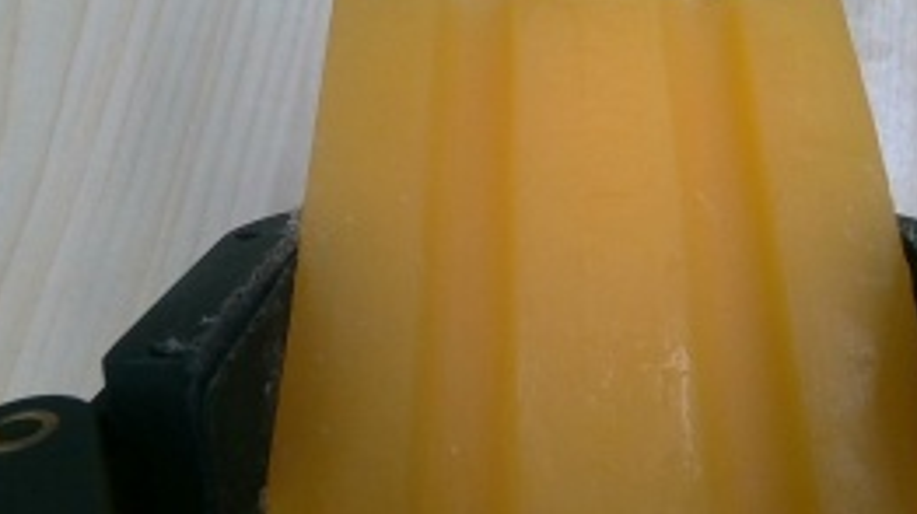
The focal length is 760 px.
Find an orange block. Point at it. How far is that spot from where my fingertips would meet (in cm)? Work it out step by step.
Where the fingertips would meet: at (586, 260), depth ≈ 11.4 cm
Orange block: at (607, 435), depth ≈ 7.6 cm
Ahead = object depth - fingertip depth = 7.6 - 11.4 = -3.8 cm
Right of the fingertips ≈ -0.1 cm
Down from the fingertips ≈ 1.5 cm
Distance = √(ahead² + right² + down²) = √((-3.8)² + (-0.1)² + 1.5²) = 4.1 cm
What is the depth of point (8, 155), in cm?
19.7
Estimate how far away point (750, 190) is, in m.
0.085
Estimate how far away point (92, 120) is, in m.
0.199
